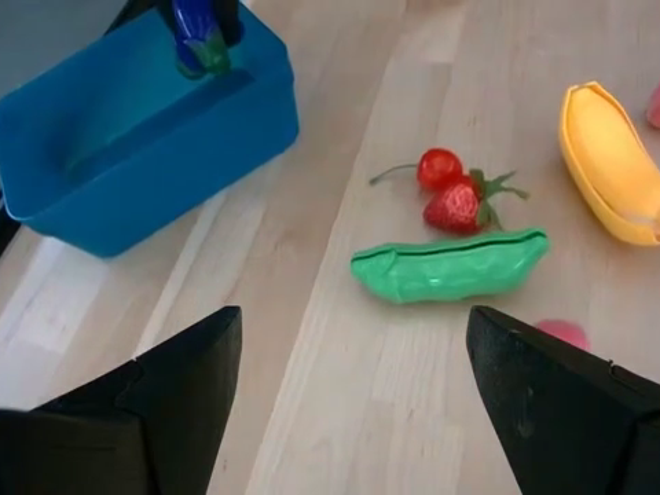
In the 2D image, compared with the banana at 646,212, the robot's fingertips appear lower.
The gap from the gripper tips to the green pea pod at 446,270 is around 11.5 centimetres.
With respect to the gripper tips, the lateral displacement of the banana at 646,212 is 13.8 centimetres right.
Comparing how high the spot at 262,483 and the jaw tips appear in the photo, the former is lower.
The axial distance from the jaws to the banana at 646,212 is 9.3 centimetres.
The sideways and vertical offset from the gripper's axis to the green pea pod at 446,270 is 5.4 centimetres right and 2.5 centimetres down.
